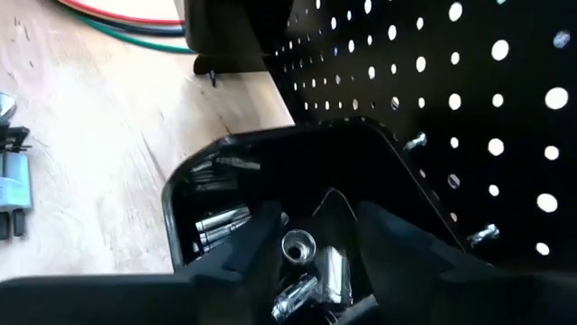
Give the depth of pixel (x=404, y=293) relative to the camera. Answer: Approx. 71 mm
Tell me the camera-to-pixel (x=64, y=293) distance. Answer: Approx. 35 mm
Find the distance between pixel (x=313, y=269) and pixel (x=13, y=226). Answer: Approx. 178 mm
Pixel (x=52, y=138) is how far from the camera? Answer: Approx. 212 mm
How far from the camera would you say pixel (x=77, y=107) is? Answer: Approx. 232 mm
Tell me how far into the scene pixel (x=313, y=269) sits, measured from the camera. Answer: Approx. 140 mm
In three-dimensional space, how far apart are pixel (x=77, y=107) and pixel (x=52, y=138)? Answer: Approx. 34 mm
